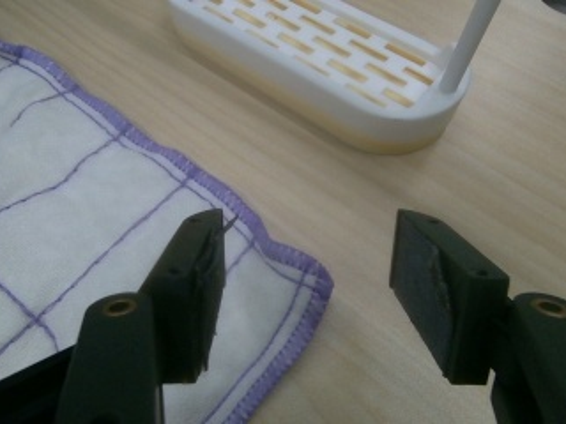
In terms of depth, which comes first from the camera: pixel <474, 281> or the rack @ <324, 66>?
pixel <474, 281>
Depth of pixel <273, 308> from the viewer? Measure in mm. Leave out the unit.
147
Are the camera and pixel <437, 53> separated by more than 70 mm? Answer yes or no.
yes
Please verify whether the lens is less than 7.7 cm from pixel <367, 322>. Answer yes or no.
no
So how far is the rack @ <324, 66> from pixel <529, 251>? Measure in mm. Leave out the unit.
121
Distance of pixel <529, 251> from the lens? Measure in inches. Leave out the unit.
6.1
